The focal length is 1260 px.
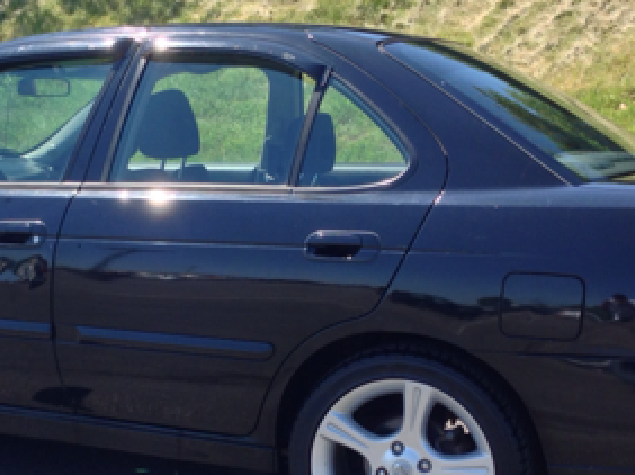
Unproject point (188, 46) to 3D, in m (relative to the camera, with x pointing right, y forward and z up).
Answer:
(-0.43, 4.25, 0.64)

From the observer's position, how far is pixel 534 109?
166 inches

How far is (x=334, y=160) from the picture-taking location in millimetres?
3949

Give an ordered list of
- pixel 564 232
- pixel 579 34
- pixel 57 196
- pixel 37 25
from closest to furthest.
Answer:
pixel 564 232 < pixel 57 196 < pixel 579 34 < pixel 37 25

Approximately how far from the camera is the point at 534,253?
353 centimetres

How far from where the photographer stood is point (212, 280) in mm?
3852

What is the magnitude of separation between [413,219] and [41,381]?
4.51 ft

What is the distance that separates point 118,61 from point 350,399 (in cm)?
144

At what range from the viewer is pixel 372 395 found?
147 inches

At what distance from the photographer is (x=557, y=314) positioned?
138 inches

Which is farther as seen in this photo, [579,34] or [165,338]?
[579,34]

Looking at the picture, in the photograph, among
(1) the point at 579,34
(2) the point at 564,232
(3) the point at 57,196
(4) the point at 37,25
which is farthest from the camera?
(4) the point at 37,25

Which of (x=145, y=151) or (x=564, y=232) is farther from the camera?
(x=145, y=151)

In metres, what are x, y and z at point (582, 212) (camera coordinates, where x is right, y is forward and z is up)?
(0.72, 3.54, 0.06)

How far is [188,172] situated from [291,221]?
1.71 ft

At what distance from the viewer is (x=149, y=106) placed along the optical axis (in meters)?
4.25

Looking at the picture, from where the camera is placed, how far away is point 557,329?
11.5ft

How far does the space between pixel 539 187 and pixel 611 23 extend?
30.5 ft

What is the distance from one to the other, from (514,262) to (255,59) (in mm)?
1160

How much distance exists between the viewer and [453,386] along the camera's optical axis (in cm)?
360

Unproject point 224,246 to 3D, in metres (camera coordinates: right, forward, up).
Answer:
(-0.29, 3.86, -0.03)

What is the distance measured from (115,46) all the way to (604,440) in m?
2.07

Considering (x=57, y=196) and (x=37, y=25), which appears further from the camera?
(x=37, y=25)
